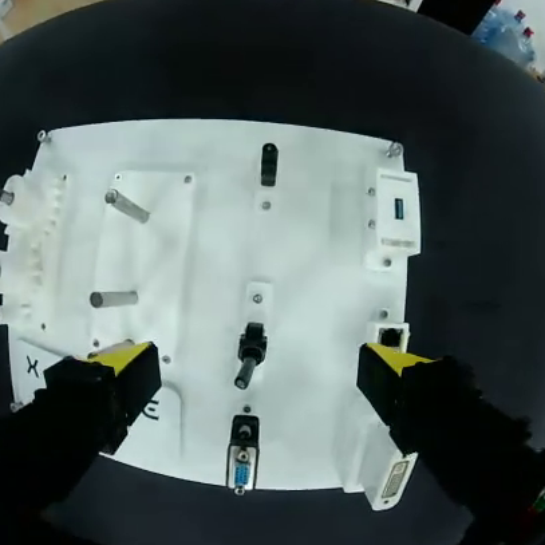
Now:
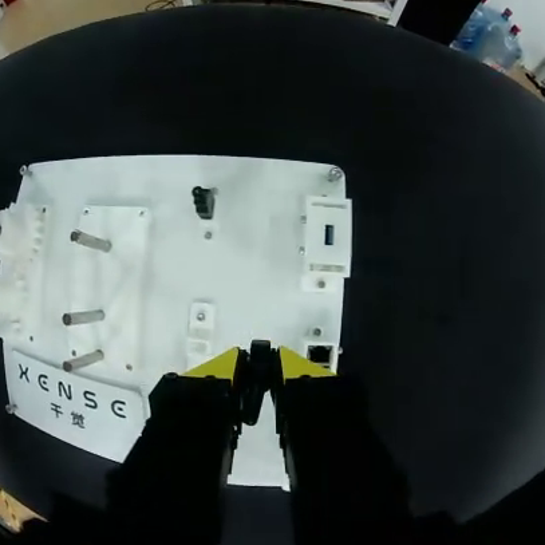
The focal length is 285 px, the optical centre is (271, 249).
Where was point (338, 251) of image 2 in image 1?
[408, 225]
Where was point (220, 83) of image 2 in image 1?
[267, 53]
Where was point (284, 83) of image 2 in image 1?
[334, 58]
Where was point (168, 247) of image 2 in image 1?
[217, 218]
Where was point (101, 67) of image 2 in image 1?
[131, 35]
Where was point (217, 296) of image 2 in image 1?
[275, 274]
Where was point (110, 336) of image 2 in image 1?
[144, 323]
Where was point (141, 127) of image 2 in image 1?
[181, 92]
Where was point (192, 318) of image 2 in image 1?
[247, 300]
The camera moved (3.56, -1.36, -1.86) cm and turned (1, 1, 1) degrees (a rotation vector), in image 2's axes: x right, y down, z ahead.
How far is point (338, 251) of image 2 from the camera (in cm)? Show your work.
In image 1: (408, 225)
Lens distortion: too large to triangulate
Depth ≈ 17.0 cm
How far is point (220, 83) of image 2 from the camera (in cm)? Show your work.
In image 1: (267, 53)
Lens distortion: too large to triangulate
Depth ≈ 21.5 cm
